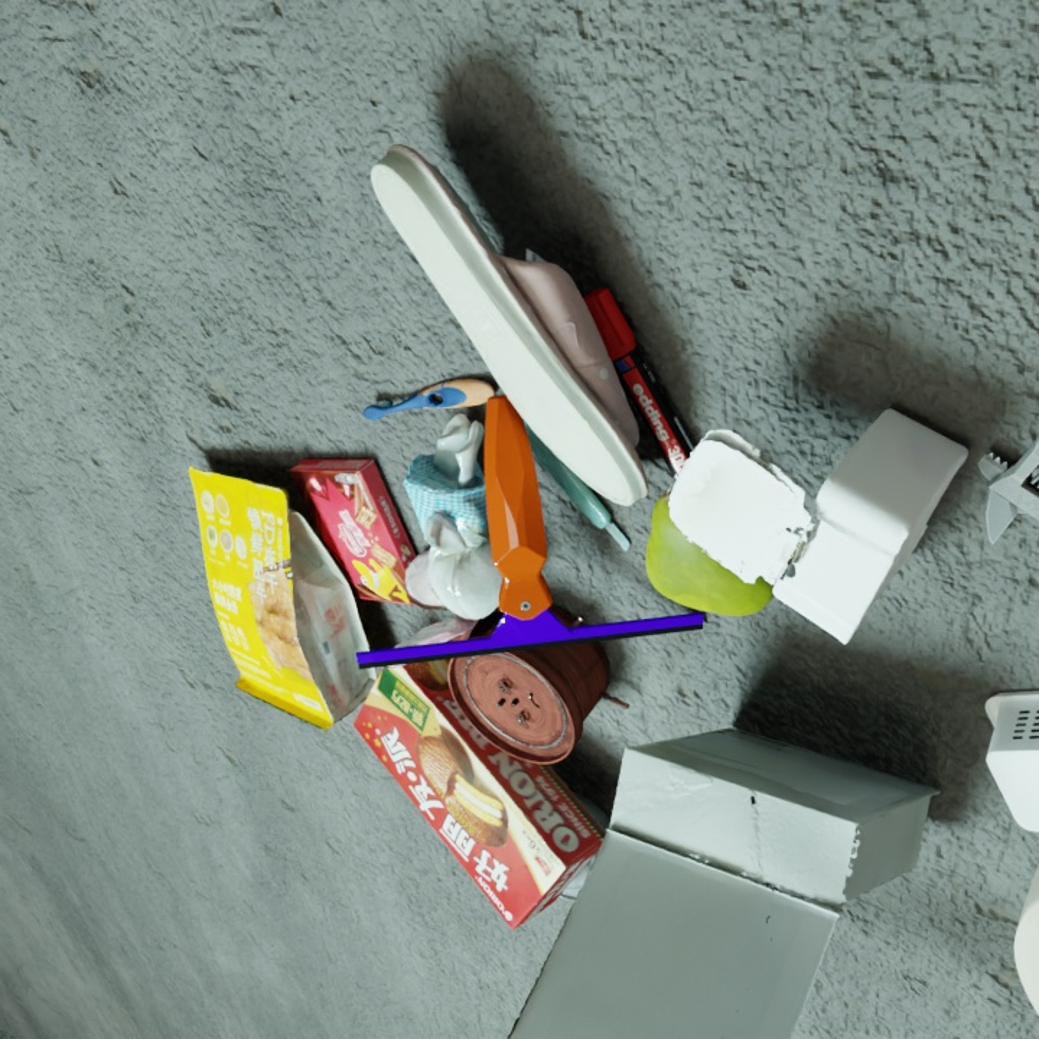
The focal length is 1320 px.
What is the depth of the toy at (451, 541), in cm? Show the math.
Edge pixels: (453, 415), (459, 640)
True size ≈ 17.0 cm
Size in the image = sqrt((459 - 453)^2 + (640 - 415)^2) = 225 px
Depth = focal length * true size / size in the image = 1320 * 17.0 / 225 = 99.7 cm
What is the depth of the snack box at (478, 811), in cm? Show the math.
Edge pixels: (382, 669), (563, 889)
True size ≈ 24.5 cm
Size in the image = sqrt((563 - 382)^2 + (889 - 669)^2) = 285 px
Depth = focal length * true size / size in the image = 1320 * 24.5 / 285 = 113.5 cm
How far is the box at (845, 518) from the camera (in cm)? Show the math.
Edge pixels: (706, 433), (907, 557)
True size ≈ 13.6 cm
Size in the image = sqrt((907 - 706)^2 + (557 - 433)^2) = 236 px
Depth = focal length * true size / size in the image = 1320 * 13.6 / 236 = 76.1 cm
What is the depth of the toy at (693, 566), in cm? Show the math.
Edge pixels: (651, 512), (763, 609)
True size ≈ 9.7 cm
Size in the image = sqrt((763 - 651)^2 + (609 - 512)^2) = 148 px
Depth = focal length * true size / size in the image = 1320 * 9.7 / 148 = 86.5 cm
